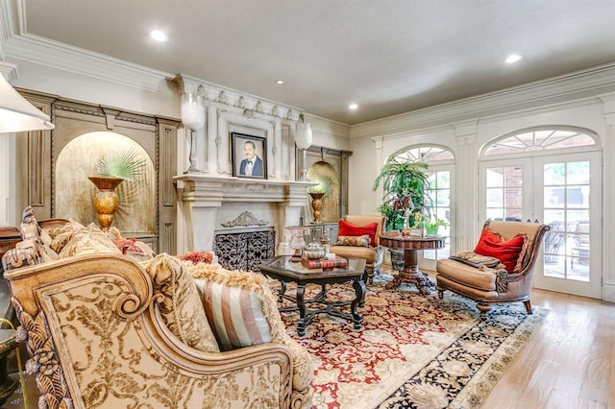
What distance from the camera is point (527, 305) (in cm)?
313

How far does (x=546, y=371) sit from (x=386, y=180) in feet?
12.2

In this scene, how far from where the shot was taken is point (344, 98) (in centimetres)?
465

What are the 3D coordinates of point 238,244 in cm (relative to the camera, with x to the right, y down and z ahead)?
(-102, 59, 449)

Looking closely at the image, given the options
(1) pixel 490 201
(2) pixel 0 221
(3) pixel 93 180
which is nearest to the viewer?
(2) pixel 0 221

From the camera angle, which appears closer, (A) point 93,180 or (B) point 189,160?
(A) point 93,180

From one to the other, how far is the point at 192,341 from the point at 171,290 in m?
0.20

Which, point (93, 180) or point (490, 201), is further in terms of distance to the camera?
point (490, 201)

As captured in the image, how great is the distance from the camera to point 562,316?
3.09 meters

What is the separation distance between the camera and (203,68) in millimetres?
3631

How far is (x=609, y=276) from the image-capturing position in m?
3.58

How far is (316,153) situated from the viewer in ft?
18.8

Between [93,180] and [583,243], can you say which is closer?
[93,180]

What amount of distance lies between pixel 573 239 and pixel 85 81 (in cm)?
612

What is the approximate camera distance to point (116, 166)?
352 cm

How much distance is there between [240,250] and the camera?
14.8 ft

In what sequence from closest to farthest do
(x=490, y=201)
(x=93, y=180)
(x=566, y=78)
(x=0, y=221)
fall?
(x=0, y=221) → (x=93, y=180) → (x=566, y=78) → (x=490, y=201)

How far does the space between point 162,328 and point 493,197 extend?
4.87 meters

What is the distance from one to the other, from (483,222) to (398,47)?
2.95 metres

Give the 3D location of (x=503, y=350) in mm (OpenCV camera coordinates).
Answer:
(1511, 1133, 2344)

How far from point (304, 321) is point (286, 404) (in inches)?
58.0

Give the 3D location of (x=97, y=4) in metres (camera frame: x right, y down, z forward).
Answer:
(-1.69, -1.61, 2.44)

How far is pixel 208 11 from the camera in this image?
2527 millimetres
